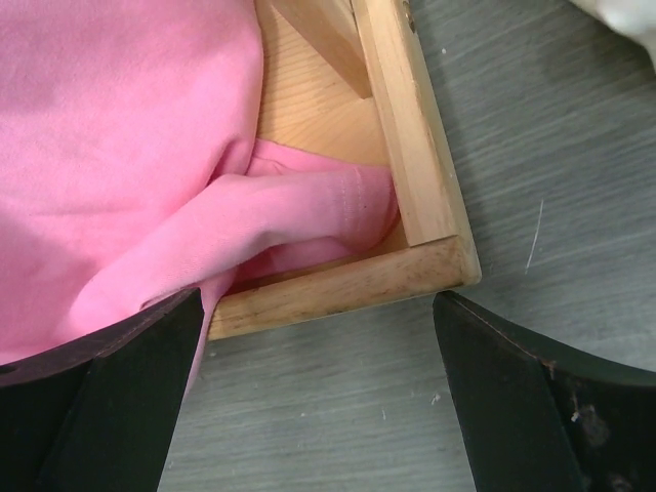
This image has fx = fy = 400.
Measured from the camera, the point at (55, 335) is 0.177 m away.
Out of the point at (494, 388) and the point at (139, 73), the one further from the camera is the point at (139, 73).
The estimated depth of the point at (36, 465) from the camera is 0.067 m.
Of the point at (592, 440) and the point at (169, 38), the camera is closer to the point at (592, 440).
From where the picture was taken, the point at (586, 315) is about 0.153 m away.
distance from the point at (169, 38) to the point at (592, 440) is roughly 0.200 m
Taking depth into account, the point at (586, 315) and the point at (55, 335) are 0.222 m apart.
